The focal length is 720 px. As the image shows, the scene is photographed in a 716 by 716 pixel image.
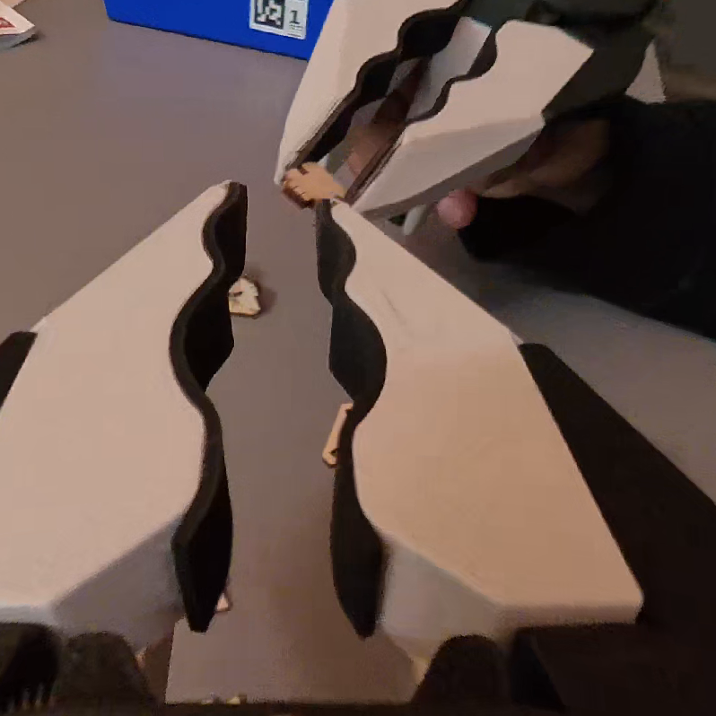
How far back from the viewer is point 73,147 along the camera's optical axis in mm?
383

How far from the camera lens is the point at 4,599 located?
0.212 ft

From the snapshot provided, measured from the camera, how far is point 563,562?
0.073 meters

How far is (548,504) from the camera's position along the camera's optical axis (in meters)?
0.078

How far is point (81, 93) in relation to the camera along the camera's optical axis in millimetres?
424

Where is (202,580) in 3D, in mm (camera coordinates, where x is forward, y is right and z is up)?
(78, -17, -23)

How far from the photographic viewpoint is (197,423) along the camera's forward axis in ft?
0.269

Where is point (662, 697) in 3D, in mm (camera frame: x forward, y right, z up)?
(64, 24, -26)

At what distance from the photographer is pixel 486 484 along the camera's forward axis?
0.079 m

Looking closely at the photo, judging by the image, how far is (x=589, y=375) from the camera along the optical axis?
32.6 cm

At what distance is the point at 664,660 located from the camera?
6.6 centimetres
